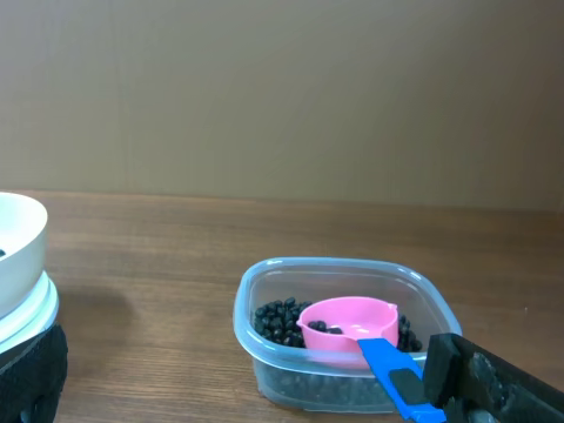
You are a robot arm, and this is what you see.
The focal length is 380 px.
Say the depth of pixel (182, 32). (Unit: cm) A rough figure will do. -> About 52 centimetres
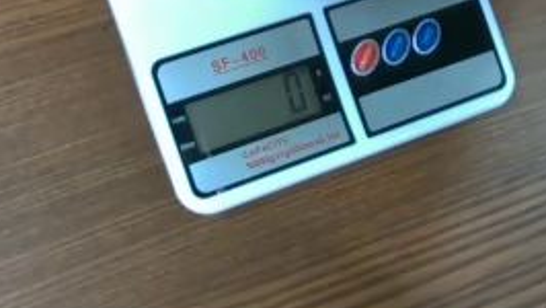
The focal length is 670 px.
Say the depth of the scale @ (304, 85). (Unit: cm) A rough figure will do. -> About 26 centimetres
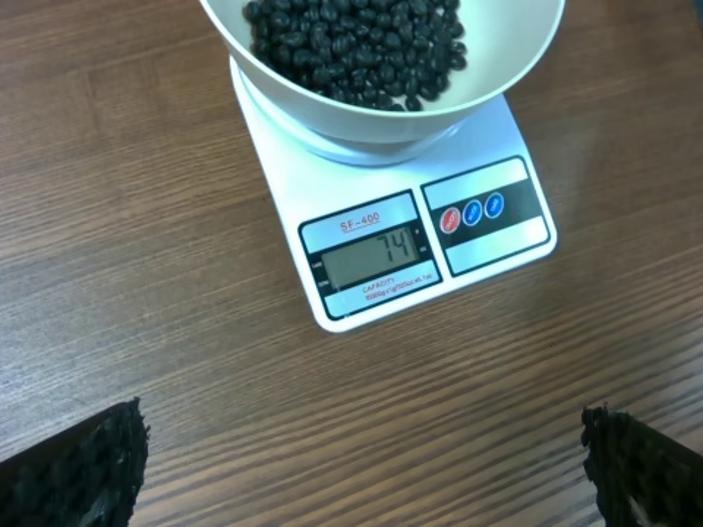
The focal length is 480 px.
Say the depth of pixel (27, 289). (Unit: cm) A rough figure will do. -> About 26 centimetres
